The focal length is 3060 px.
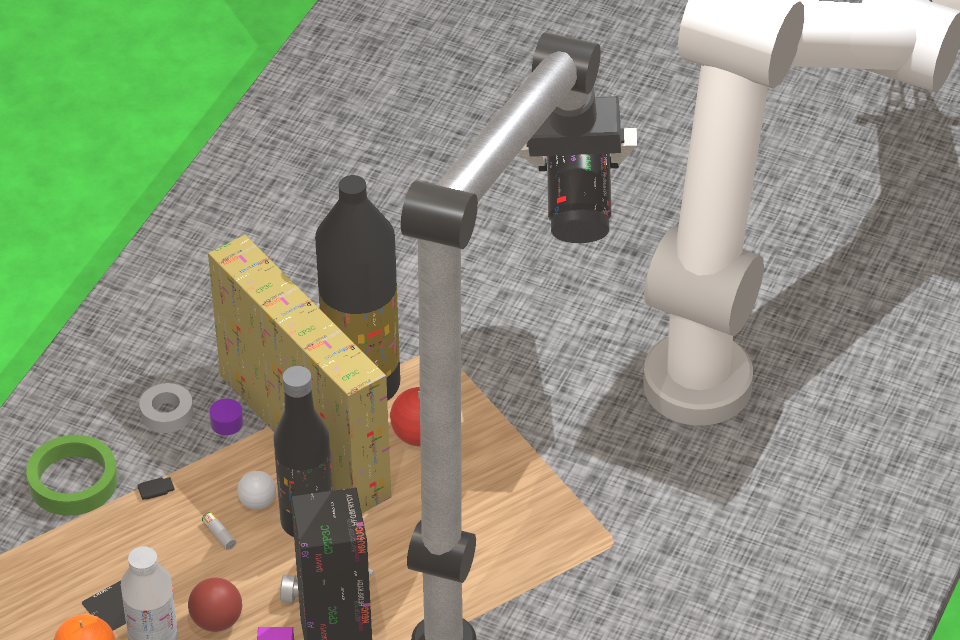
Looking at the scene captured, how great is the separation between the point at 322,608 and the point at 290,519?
0.20 m

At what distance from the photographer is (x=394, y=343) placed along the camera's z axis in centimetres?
346.4

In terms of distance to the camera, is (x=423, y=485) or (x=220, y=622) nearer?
(x=423, y=485)

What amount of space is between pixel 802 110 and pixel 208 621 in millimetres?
1095

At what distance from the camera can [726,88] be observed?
3.21 m

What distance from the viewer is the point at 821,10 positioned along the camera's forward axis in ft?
10.75

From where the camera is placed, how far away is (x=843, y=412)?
349.6 centimetres

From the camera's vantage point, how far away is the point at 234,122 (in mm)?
3849

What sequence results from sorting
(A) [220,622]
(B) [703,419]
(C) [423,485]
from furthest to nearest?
(B) [703,419]
(A) [220,622]
(C) [423,485]

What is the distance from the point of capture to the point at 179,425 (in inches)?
136.99

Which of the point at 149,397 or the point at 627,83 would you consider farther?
the point at 627,83

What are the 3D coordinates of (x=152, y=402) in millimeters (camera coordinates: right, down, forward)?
(-374, 94, 3493)

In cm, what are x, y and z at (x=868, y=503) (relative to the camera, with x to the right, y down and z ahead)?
(43.2, 20.4, 340.0)

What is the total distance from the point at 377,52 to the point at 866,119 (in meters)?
0.63

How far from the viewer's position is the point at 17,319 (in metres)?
4.71

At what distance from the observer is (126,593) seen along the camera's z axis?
3.19 metres

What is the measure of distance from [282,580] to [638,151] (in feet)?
2.69

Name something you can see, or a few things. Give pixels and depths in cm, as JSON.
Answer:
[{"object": "cap", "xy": [226, 416], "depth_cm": 346.9}]
